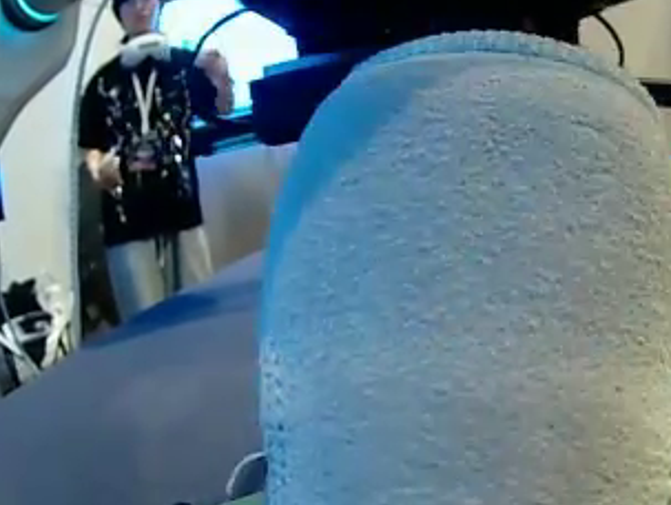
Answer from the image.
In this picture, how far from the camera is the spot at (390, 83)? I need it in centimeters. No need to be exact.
7 cm

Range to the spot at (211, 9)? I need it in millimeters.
1977 mm

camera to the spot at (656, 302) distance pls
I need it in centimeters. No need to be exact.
5 cm

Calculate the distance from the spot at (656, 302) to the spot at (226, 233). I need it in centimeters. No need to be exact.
226 cm

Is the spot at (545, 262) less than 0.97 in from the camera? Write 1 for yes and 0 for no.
0

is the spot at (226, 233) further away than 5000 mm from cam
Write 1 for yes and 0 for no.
0

